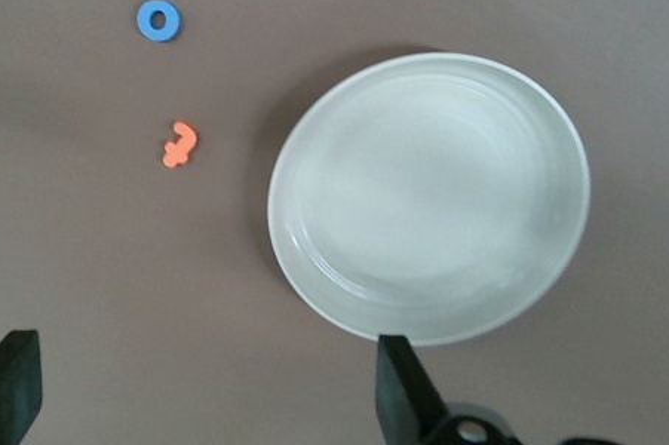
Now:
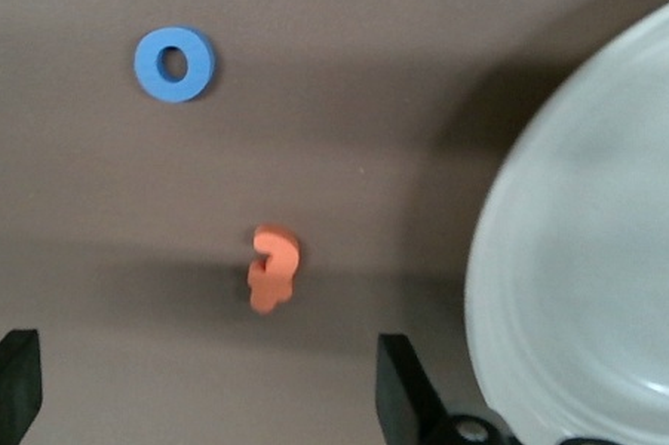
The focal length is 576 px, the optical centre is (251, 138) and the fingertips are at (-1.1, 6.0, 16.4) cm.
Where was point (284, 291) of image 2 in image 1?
[182, 158]
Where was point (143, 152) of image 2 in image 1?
[127, 62]
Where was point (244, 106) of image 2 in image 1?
[189, 53]
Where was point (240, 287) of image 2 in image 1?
[159, 149]
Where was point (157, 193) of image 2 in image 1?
[128, 87]
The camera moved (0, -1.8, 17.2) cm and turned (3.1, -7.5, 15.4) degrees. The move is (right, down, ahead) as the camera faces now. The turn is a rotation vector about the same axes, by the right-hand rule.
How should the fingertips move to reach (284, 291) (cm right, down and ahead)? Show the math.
Match in image 1: (182, 158)
Lens distortion: small
Corrected for the turn = (182, 158) rotated by (-3.1, 7.5, -15.4) degrees = (269, 196)
Disparity in y = 196 - 291 = -95 px
Pixels from centre = 196 - 138 = 58 px
Depth = (focal length × move down - pixels from centre × move ahead) / disparity = (576 × (-1.8) - 58 × 17.2) / (-95) = (-1036.8 - 997.6) / (-95) = -2034.4 / (-95) = 21.4 cm
Right of the camera = (x - centre x) × depth / focal length = (284 - 251) × 21.4 / 576 = 1.2 cm
Down from the camera = (y - centre y) × depth / focal length = (291 - 138) × 21.4 / 576 = 5.7 cm
From the fingertips = (right, down, depth) - fingertips = (1.2, 5.7, 21.4) - (-1.1, 6.0, 16.4) = (2.3, -0.3, 5.0) cm
If I closed now, would that point be between the fingertips? no
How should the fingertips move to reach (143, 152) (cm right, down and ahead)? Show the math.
Match in image 1: (127, 62)
Lens distortion: small
Corrected for the turn = (127, 62) rotated by (-3.1, 7.5, -15.4) degrees = (193, 119)
Disparity in x = 193 - 143 = 50 px
Pixels from centre = 193 - 251 = -58 px
Depth = (focal length × move right - pixels from centre × move ahead) / disparity = (576 × 0 - (-58) × 17.2) / 50 = (0 - (-997.6)) / 50 = 997.6 / 50 = 20.0 cm
Right of the camera = (x - centre x) × depth / focal length = (143 - 251) × 20.0 / 576 = -3.8 cm
Down from the camera = (y - centre y) × depth / focal length = (152 - 138) × 20.0 / 576 = 0.5 cm
From the fingertips = (right, down, depth) - fingertips = (-3.8, 0.5, 20.0) - (-1.1, 6.0, 16.4) = (-2.7, -5.5, 3.6) cm
If I closed now, would that point be between the fingertips? no
